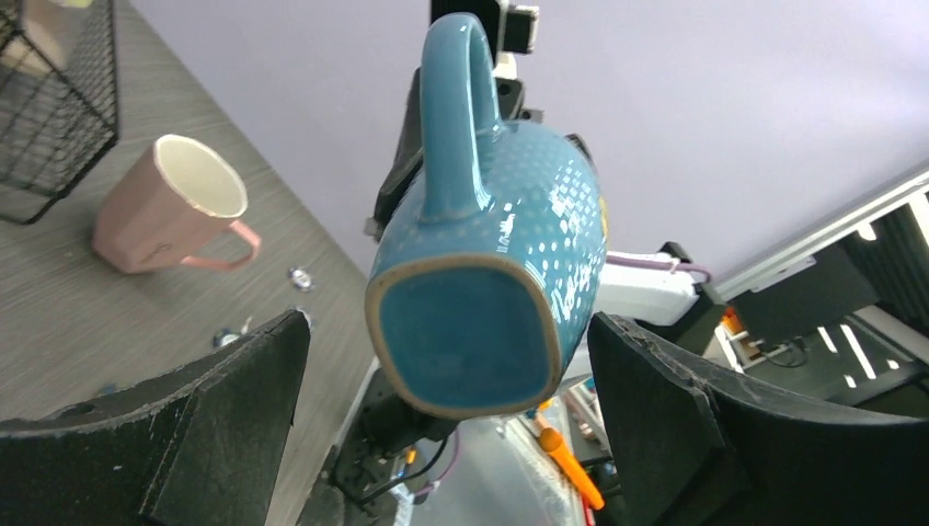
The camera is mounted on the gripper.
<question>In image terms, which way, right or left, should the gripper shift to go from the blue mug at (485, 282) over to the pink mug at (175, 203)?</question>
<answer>Left</answer>
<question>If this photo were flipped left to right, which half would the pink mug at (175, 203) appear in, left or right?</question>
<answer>Right</answer>
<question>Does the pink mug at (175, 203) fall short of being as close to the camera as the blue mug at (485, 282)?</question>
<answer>Yes</answer>
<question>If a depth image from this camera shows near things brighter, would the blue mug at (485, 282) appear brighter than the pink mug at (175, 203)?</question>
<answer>Yes</answer>
